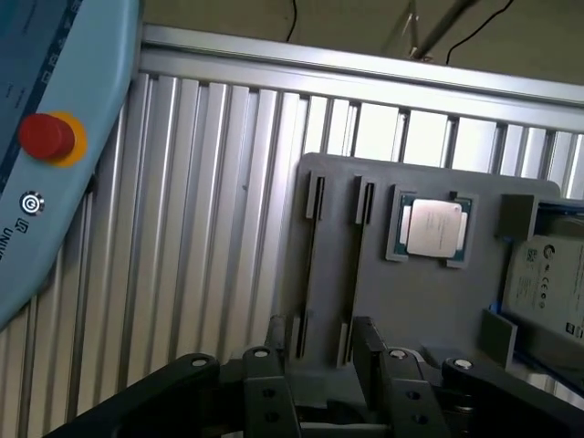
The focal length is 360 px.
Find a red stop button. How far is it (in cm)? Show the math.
Location: (47, 139)
Edge pixels: (46, 114), (46, 159)
Size in the image = 159 - 114 = 45 px
Actual size ~ 2.8 cm
Distance from the camera = focal length * actual size / size in the image = 360 * 2.8 / 45 = 22.4 cm
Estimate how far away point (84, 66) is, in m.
0.239
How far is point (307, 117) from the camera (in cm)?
28.8
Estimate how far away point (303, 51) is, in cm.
28.3
